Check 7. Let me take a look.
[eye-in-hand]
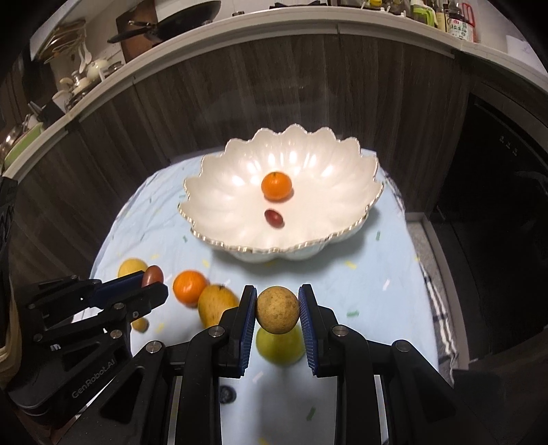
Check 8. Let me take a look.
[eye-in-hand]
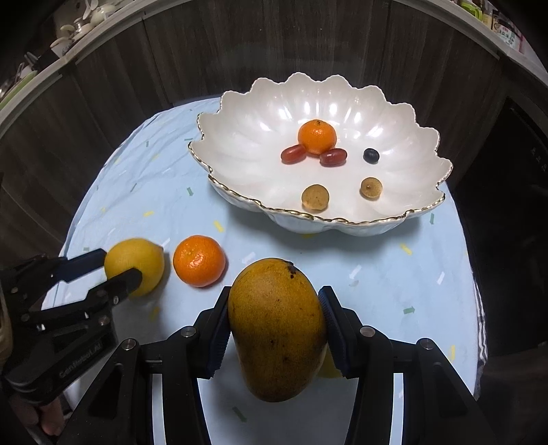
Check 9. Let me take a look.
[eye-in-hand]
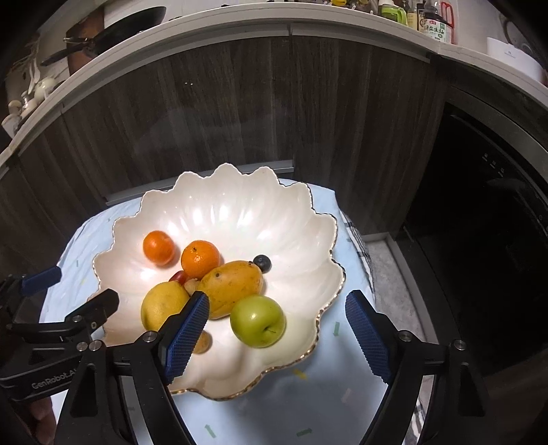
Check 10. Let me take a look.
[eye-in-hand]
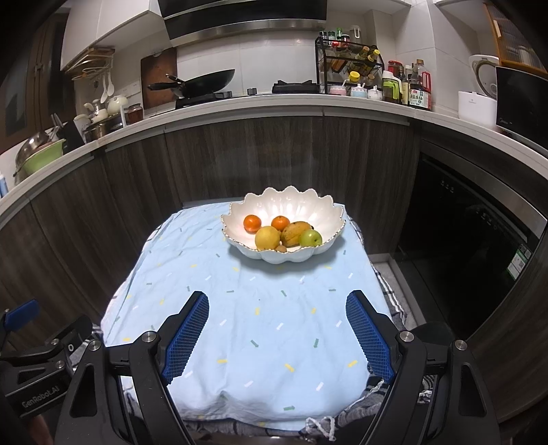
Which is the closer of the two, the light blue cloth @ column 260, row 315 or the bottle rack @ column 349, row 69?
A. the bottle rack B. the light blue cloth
B
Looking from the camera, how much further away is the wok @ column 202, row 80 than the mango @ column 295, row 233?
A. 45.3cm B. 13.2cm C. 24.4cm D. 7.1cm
C
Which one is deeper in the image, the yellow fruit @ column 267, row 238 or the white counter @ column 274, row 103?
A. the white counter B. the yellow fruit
A
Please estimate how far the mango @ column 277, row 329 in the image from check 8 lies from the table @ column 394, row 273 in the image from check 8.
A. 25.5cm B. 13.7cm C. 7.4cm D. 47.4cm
B
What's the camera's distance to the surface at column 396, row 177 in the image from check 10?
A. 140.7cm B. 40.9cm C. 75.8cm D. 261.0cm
C
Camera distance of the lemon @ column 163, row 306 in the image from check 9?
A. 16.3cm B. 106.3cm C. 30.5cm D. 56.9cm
A
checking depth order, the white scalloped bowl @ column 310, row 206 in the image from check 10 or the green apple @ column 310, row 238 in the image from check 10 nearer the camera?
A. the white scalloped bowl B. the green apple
B
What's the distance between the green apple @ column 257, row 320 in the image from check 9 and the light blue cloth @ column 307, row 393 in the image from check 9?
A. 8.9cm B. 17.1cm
A
